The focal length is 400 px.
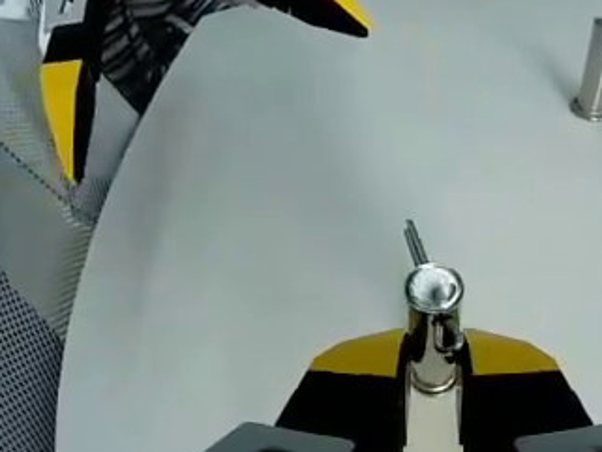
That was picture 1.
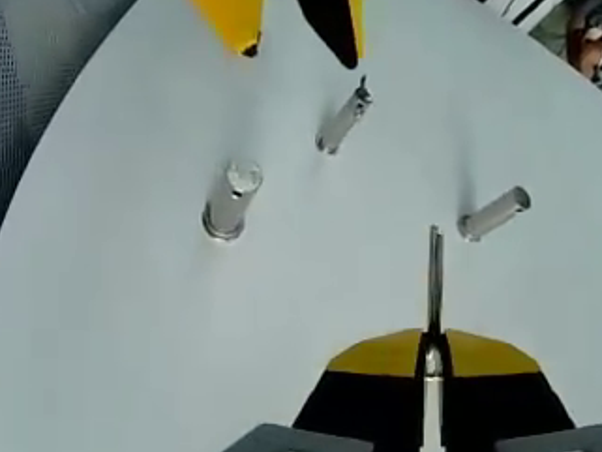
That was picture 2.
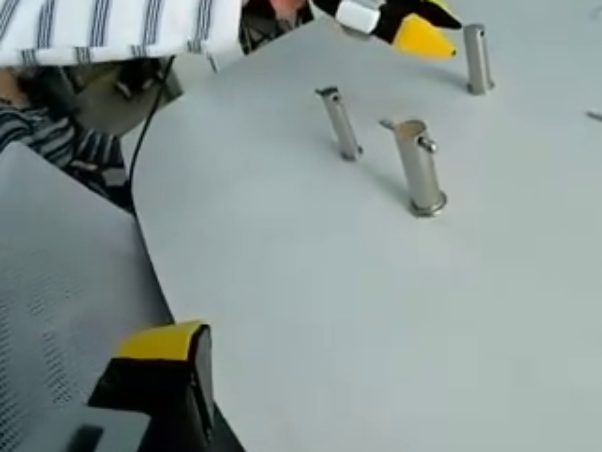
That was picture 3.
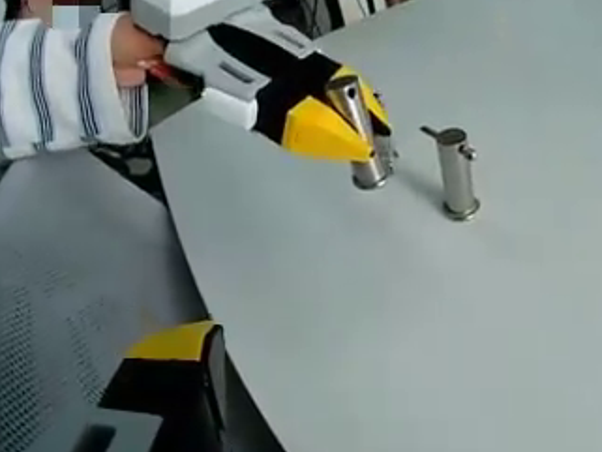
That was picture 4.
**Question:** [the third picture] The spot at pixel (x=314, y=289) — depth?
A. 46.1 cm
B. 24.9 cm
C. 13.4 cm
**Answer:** B. 24.9 cm

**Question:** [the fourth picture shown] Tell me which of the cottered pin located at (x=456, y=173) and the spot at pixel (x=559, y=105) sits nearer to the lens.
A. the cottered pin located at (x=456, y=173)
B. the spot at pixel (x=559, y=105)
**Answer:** A. the cottered pin located at (x=456, y=173)

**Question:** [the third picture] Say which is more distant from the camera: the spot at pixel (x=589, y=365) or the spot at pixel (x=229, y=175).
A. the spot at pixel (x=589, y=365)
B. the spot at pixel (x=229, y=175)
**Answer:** B. the spot at pixel (x=229, y=175)

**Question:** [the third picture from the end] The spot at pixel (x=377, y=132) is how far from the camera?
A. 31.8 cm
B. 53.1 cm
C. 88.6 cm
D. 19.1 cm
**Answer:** A. 31.8 cm

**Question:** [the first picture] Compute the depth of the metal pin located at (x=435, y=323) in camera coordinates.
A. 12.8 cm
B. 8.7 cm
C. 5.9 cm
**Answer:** B. 8.7 cm

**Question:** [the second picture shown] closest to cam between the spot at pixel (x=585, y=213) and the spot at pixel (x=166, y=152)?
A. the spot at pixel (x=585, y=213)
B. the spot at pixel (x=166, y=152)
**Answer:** B. the spot at pixel (x=166, y=152)

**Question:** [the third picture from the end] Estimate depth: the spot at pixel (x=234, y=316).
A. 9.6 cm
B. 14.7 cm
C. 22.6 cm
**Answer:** C. 22.6 cm

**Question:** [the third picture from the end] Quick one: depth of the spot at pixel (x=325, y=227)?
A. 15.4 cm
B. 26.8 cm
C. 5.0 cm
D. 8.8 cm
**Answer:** B. 26.8 cm

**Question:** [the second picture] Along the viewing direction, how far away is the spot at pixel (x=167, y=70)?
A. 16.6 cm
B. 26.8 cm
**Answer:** B. 26.8 cm

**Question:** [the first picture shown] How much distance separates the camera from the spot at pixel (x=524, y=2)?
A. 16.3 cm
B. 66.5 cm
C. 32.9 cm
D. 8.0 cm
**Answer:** C. 32.9 cm

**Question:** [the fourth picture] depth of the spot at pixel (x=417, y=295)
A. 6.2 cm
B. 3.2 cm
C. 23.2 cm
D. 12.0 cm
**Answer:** C. 23.2 cm

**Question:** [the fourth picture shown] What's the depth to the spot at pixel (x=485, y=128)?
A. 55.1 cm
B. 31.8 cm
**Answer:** B. 31.8 cm

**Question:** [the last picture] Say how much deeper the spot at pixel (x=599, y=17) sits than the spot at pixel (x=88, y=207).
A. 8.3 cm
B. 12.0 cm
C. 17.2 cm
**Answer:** A. 8.3 cm

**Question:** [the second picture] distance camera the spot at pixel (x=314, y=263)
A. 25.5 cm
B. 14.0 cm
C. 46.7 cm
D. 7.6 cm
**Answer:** A. 25.5 cm

